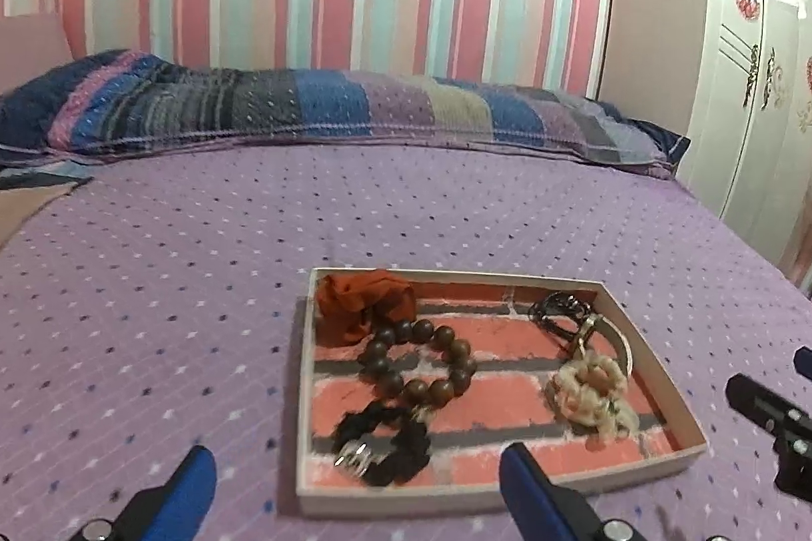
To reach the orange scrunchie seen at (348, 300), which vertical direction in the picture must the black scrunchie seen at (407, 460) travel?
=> Up.
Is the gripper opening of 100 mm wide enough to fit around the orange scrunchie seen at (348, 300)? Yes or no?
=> Yes.
